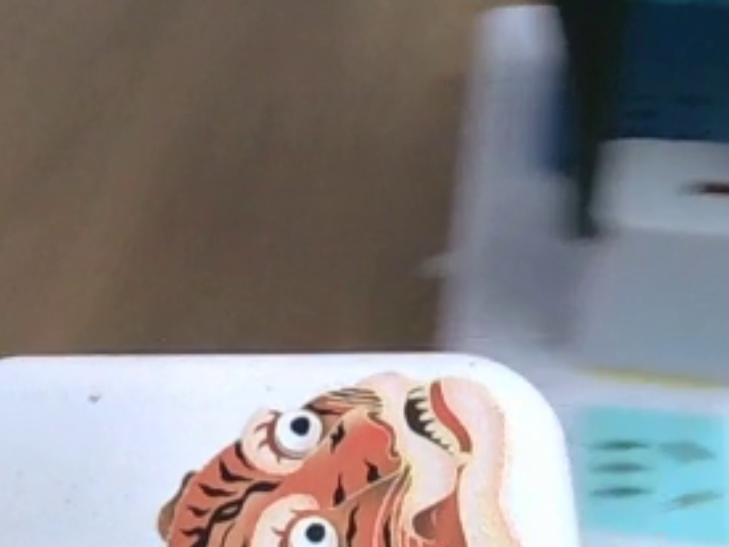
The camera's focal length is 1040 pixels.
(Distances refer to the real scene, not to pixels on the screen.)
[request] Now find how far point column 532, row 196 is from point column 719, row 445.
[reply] approximately 4.6 inches
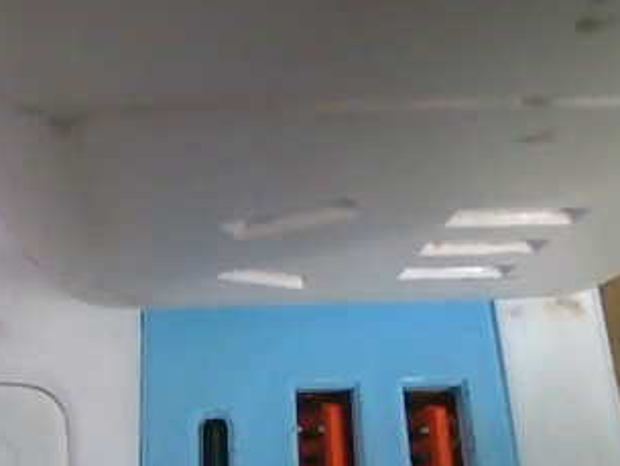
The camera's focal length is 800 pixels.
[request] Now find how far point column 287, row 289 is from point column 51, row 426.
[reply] approximately 1.1 inches
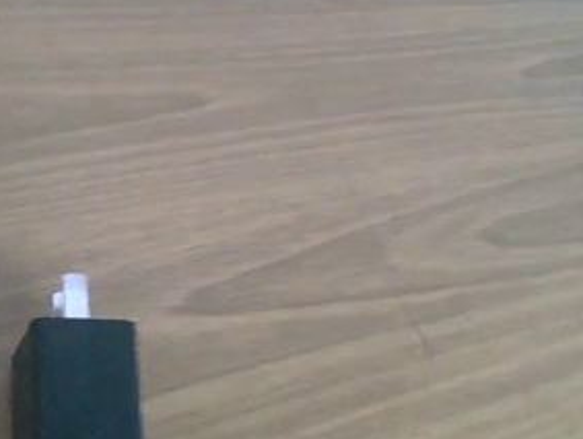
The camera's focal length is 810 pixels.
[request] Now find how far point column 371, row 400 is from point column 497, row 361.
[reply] approximately 2.1 inches
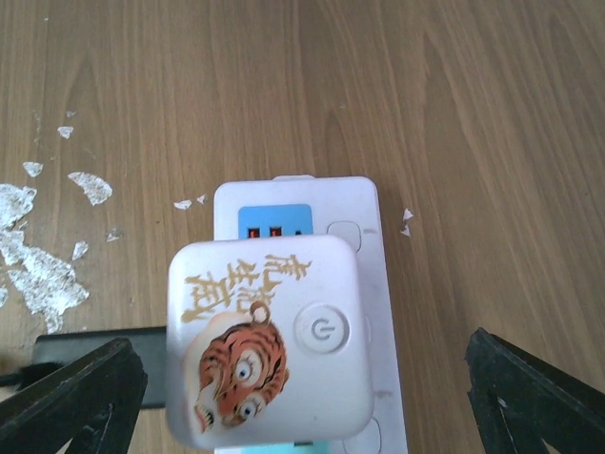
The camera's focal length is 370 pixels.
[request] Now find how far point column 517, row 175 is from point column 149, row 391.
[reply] approximately 8.6 inches
